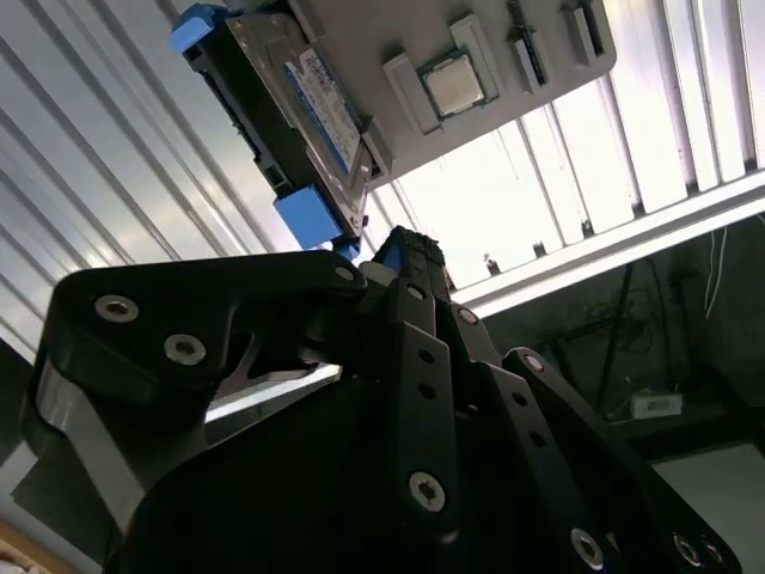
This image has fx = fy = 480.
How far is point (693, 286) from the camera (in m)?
1.329
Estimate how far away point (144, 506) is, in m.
0.056
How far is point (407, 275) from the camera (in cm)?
13.7
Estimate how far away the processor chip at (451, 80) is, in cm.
31.1
